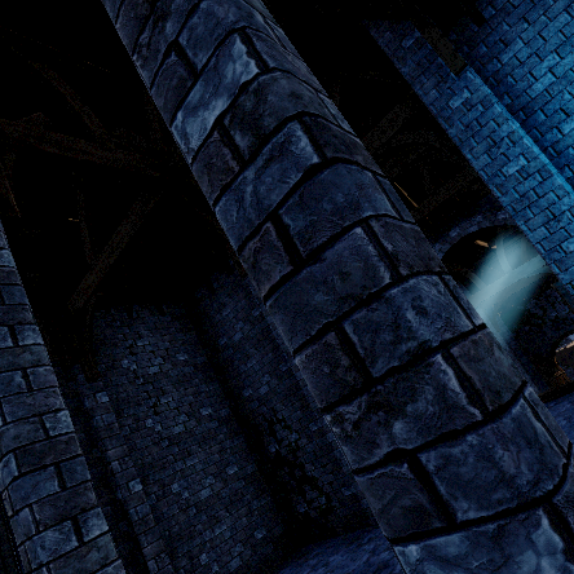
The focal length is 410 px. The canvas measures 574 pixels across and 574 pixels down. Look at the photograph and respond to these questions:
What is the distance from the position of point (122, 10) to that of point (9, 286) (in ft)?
8.95

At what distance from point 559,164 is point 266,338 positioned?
663cm

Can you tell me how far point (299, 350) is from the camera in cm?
131

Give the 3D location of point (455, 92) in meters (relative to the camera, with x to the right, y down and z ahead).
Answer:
(2.79, -3.19, 7.29)

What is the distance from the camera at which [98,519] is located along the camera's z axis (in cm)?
293

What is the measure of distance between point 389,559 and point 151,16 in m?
7.45

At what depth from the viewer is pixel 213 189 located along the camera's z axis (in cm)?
151

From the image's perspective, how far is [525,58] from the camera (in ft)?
22.8

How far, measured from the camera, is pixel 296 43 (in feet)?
28.3

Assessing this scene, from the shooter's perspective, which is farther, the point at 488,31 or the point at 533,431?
the point at 488,31

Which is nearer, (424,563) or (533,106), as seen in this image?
(424,563)

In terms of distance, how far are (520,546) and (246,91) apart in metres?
1.48

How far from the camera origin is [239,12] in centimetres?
151

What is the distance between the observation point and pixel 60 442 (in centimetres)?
306

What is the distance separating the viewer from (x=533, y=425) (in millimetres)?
1057

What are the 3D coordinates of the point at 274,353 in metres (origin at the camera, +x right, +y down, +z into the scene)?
(-0.32, 1.67, 10.03)

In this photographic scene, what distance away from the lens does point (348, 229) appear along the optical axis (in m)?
1.20

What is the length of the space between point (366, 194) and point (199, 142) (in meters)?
0.67

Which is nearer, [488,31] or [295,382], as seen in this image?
[488,31]

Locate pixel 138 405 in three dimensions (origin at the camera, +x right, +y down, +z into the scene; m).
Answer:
(-3.33, 2.68, 8.97)

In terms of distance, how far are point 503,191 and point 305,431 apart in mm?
6333

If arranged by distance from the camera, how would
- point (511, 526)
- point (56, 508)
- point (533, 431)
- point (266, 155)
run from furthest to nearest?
point (56, 508) > point (266, 155) > point (533, 431) > point (511, 526)

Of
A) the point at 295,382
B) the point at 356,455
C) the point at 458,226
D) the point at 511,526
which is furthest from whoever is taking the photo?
the point at 458,226
